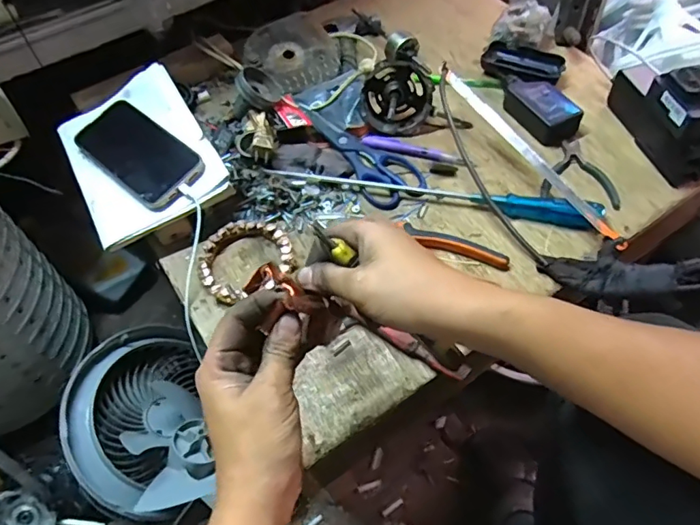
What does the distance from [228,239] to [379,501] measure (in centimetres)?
43.3

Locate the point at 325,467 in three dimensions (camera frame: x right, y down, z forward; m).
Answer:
(-0.036, 0.303, 0.764)

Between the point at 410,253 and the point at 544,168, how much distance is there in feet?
1.073

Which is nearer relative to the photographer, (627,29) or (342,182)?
(342,182)

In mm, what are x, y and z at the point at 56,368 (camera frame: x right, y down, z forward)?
(-432, 157, 777)

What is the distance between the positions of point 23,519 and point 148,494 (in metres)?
0.205

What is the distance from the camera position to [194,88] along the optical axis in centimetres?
73.4

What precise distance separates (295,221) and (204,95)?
0.265 metres

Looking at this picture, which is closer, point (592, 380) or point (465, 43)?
point (592, 380)

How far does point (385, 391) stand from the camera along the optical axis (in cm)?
48.6

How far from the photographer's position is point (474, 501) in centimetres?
72.2

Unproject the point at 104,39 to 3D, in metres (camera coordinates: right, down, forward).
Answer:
(-0.335, -0.305, 0.716)

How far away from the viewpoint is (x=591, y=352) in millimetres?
276

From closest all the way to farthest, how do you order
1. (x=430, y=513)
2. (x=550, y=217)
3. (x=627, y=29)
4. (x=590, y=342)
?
(x=590, y=342) < (x=550, y=217) < (x=430, y=513) < (x=627, y=29)

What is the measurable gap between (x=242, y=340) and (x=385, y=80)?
0.445 m

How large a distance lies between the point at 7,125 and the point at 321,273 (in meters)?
0.601

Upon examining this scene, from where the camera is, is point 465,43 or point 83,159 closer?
point 83,159

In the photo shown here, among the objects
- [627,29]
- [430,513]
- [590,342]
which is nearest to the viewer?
[590,342]

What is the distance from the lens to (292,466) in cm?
30.2

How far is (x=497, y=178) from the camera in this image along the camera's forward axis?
2.020 feet

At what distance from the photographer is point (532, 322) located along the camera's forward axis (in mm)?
283

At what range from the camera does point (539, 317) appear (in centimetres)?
28.3

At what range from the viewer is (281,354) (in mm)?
316
